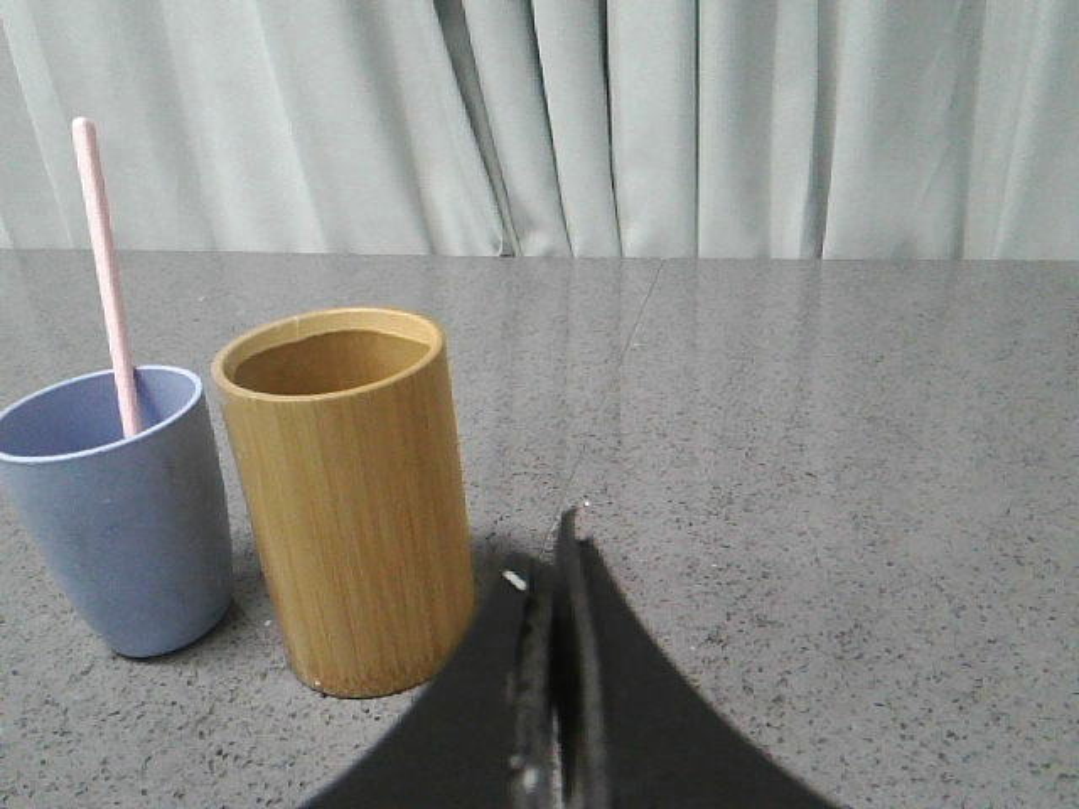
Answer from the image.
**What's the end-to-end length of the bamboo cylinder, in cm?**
Best guess, 15.1 centimetres.

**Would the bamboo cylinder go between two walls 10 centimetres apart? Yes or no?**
Yes

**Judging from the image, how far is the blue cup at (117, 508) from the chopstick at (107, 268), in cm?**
That's roughly 10.7 centimetres.

